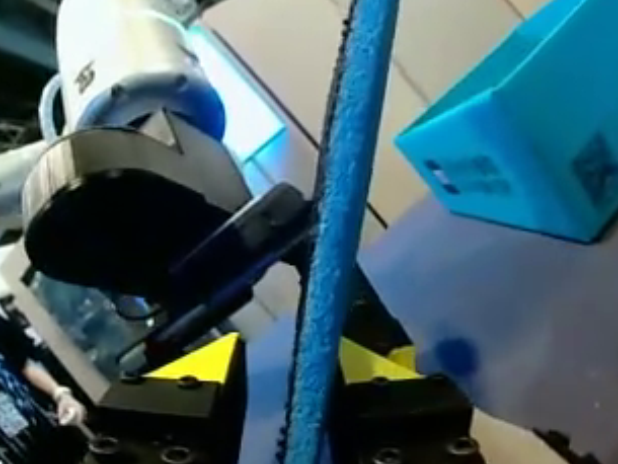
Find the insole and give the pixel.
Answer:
[343,148]

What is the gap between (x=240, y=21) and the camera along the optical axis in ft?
6.078

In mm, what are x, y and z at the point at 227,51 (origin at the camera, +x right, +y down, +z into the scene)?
(-366, -814, 1789)

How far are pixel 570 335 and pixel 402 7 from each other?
2205 millimetres

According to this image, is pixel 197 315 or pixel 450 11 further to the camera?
pixel 450 11

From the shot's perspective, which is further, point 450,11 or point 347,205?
point 450,11

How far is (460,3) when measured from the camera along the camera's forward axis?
6.534ft

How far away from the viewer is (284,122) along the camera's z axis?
1.847 metres

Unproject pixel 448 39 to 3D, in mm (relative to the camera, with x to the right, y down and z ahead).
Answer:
(763, -1005, 2027)

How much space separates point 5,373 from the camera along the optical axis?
1.093 meters

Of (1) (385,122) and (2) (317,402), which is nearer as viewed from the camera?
(2) (317,402)

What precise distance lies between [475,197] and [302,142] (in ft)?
4.844

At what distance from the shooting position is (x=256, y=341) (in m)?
0.876

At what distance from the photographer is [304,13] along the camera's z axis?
195.7 centimetres

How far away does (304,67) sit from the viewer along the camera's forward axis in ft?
6.280

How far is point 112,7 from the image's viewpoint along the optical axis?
0.233 meters

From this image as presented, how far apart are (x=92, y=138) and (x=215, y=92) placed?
110 mm

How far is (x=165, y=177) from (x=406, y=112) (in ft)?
6.715
